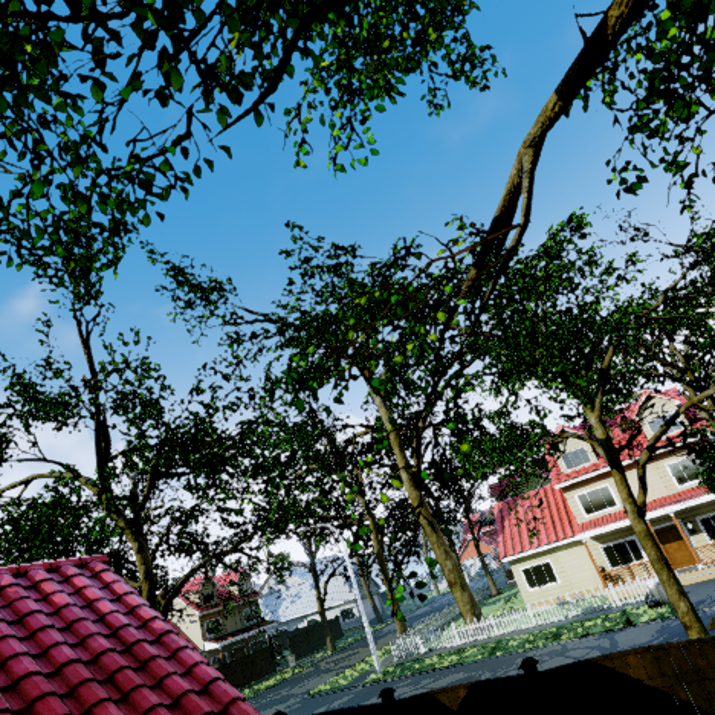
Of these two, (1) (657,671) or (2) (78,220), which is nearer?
(1) (657,671)

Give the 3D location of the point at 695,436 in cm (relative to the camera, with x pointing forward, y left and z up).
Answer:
(1479, -1001, -237)

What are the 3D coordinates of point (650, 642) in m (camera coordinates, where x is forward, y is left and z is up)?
(17.45, -10.37, -10.18)

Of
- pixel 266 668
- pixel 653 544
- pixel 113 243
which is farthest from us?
pixel 266 668

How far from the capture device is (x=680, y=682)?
767 cm

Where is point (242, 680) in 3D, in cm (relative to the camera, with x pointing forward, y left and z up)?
(3797, 928, -2587)

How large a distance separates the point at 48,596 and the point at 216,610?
4204 centimetres

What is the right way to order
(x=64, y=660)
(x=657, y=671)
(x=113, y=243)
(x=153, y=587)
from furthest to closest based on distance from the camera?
(x=153, y=587) > (x=113, y=243) > (x=657, y=671) > (x=64, y=660)

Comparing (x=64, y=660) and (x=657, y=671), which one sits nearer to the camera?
(x=64, y=660)

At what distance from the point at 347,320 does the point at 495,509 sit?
55.8 ft

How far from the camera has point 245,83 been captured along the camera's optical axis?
307cm

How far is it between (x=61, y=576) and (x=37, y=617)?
4.77 ft

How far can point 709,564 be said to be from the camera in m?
24.5

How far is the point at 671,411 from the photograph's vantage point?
27.8m

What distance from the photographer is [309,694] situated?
2751 centimetres

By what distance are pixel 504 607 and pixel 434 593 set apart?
3742 cm

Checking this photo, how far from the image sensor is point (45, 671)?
6.43 meters

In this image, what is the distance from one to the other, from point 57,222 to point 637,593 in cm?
2936

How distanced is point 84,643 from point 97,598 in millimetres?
1140

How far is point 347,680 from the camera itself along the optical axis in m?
27.5

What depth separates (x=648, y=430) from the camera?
28.1 m

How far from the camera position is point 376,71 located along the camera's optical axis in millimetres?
13355

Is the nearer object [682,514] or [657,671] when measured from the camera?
[657,671]
